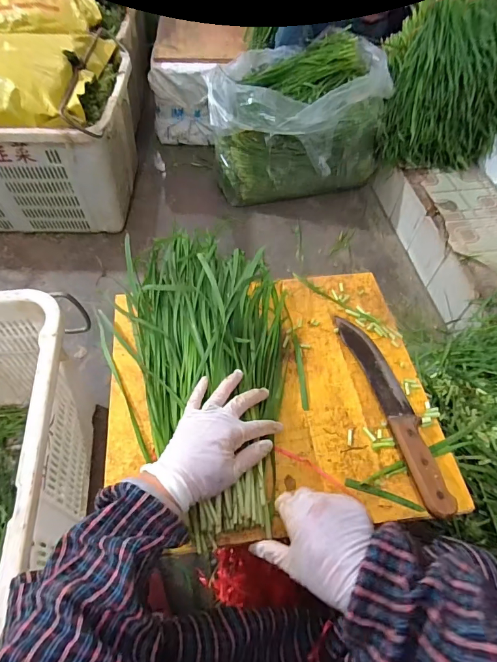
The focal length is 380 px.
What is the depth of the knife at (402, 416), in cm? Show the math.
Edge pixels: (353, 324), (448, 518)
Real span parallel to the image plane ~ 27.5 cm
Apparent span = sqrt((448 - 353)**2 + (518 - 324)**2) = 216 px
Depth = focal length * real span / apparent span = 380 * 27.5 / 216 = 48.4 cm
